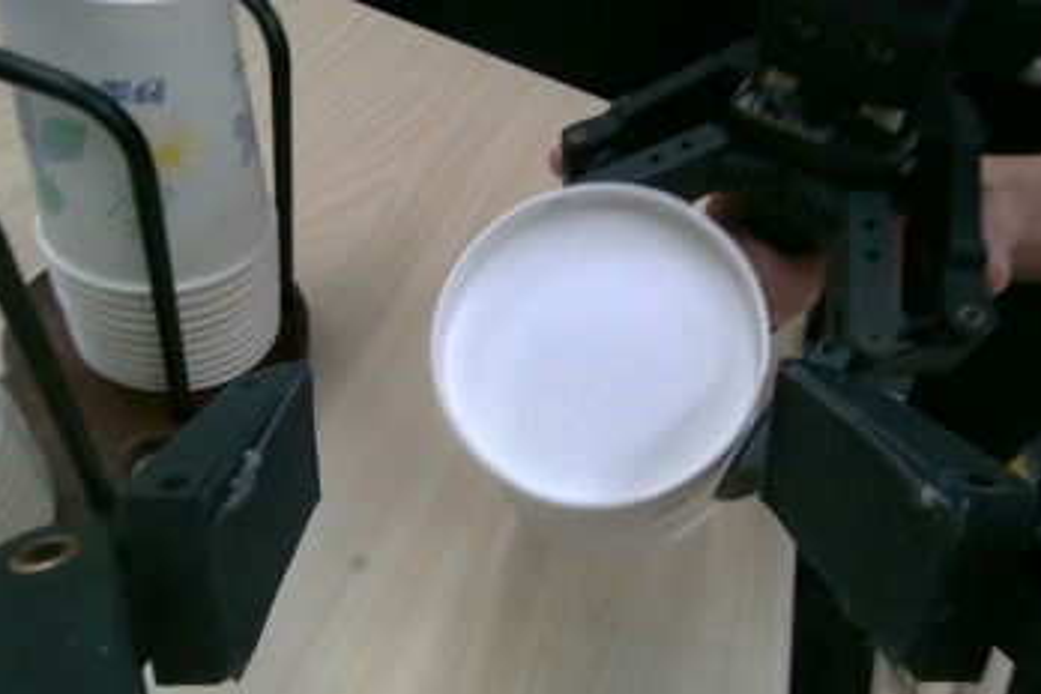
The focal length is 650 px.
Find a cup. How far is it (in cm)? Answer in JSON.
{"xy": [599, 336], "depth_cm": 10.7}
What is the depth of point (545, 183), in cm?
39.5
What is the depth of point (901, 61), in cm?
15.6
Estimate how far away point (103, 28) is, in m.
0.145
